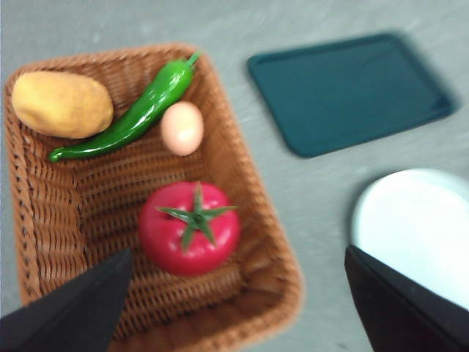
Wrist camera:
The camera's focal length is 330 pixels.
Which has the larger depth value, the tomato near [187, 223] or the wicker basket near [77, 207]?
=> The wicker basket.
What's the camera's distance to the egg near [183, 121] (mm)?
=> 329 mm.
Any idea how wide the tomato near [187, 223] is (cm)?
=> 8.2 cm.
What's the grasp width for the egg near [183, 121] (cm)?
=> 4.2 cm.
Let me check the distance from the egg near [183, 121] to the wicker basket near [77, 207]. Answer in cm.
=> 12.9 cm.
